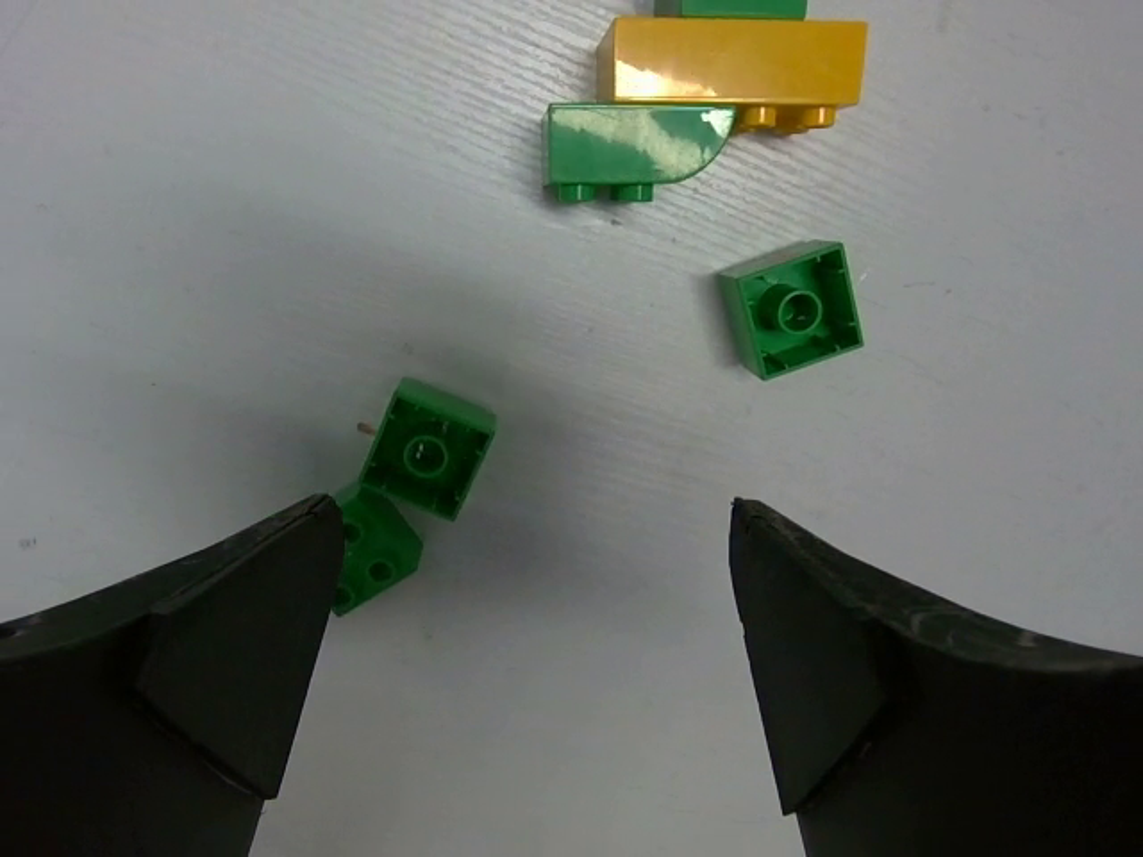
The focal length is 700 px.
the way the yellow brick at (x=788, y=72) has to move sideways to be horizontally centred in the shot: left.
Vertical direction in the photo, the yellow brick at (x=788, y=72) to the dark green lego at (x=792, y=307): down.
